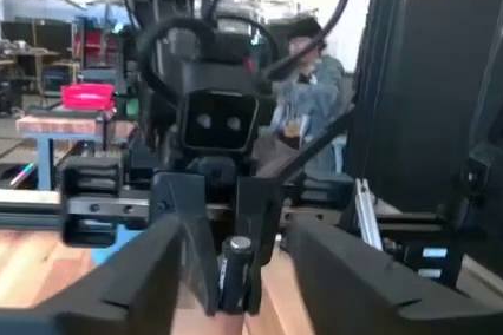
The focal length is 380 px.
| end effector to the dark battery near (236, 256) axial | 0.040 m |
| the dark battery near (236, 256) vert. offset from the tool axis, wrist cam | down by 0.035 m |
